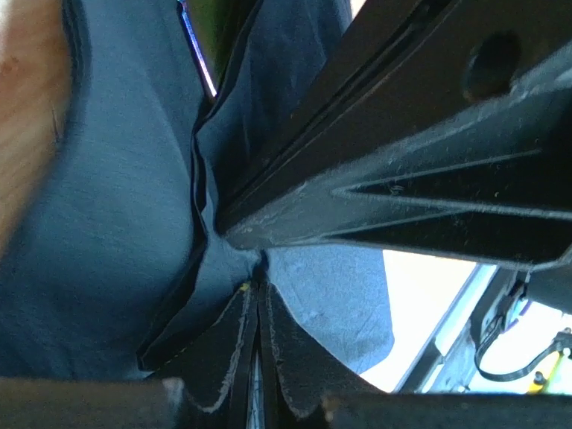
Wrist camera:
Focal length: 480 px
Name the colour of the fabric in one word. Blue
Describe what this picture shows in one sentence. A close-up shows black gripper parts pressed against dark blue fabric, with a wooden-looking surface at the left and a bright background with a dark cable at the lower right.
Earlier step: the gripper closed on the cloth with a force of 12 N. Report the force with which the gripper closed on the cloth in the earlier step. The gripper closed on the cloth with a force of 12 N.
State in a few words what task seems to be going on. Handling a piece of fabric
Find the depth of the point seen at <214, 1>. roughly 10.8 cm
